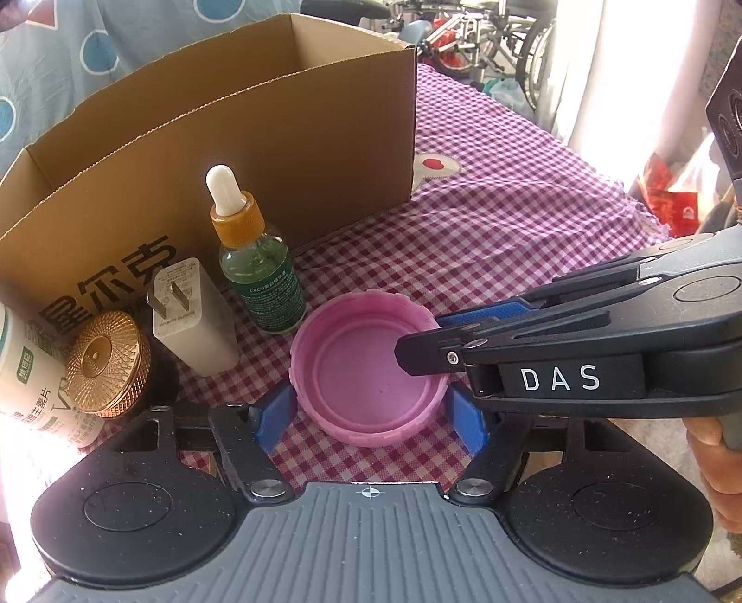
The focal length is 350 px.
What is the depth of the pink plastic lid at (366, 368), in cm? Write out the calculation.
Physical size: about 6.9 cm
Endpoints: (352, 292), (382, 446)
Apparent size = sqrt((382 - 352)^2 + (446 - 292)^2) = 157 px
Distance = focal length * physical size / apparent size = 350 * 6.9 / 157 = 15.4 cm
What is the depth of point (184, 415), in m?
0.089
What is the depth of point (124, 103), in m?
0.221
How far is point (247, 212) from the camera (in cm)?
12.3
